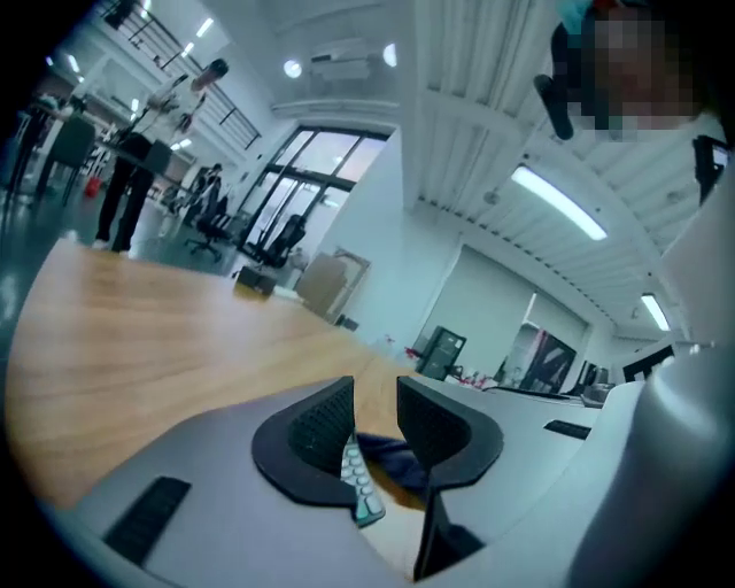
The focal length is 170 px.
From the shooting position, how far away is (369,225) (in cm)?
296.8

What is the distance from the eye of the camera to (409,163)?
1838 mm

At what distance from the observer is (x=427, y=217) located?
283.7 centimetres

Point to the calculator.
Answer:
(357, 481)

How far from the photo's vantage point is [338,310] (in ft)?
8.738

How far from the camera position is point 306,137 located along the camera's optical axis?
390.6 cm

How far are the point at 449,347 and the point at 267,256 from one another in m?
2.712

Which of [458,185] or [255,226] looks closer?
[458,185]

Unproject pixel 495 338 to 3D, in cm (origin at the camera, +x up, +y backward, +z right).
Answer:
(-80.8, -261.5, 214.2)

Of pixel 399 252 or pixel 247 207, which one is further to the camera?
pixel 247 207

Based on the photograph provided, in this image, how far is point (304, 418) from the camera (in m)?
0.066

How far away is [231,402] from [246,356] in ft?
0.432

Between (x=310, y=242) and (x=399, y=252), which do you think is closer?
(x=399, y=252)

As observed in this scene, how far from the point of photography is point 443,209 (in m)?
2.732

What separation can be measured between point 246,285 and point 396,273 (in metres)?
2.373

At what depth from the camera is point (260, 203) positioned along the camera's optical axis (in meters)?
3.834

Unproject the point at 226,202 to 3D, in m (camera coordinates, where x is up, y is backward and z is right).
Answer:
(2.218, -3.298, -3.607)

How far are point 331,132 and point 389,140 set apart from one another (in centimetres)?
203.3
